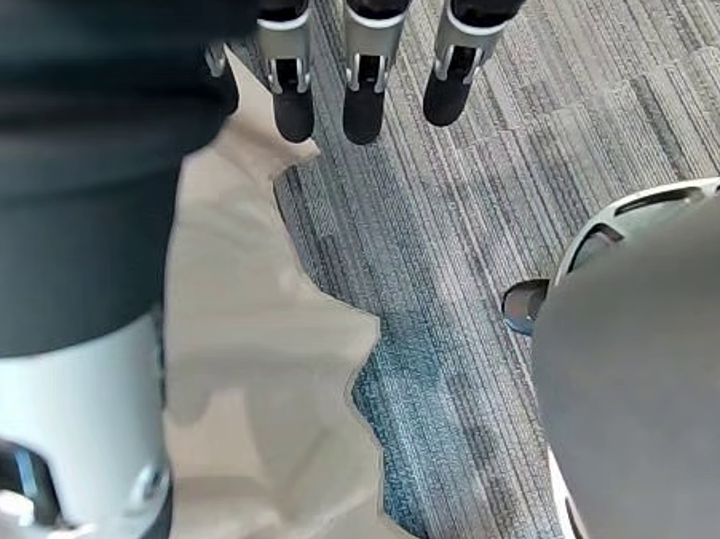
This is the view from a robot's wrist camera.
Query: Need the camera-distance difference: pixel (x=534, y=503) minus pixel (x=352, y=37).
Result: 394mm
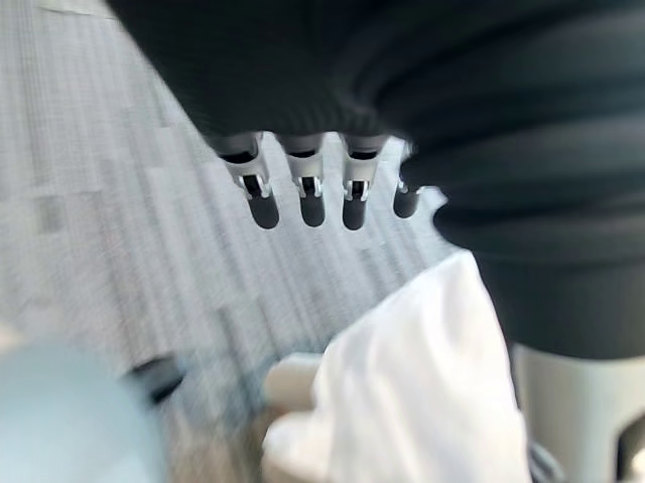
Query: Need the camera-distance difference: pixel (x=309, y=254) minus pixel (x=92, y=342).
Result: 199mm
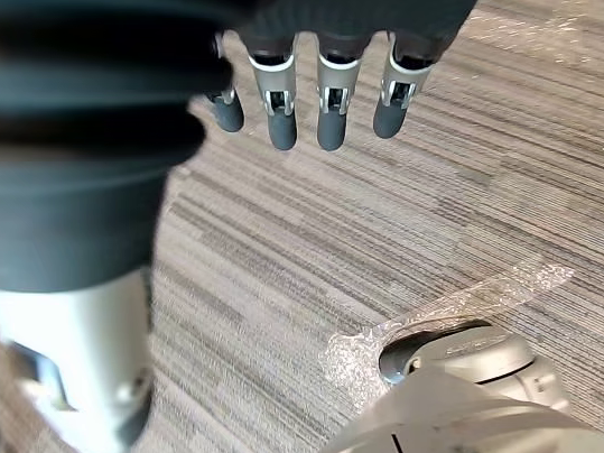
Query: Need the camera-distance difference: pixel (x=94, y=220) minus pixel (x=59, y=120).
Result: 32mm
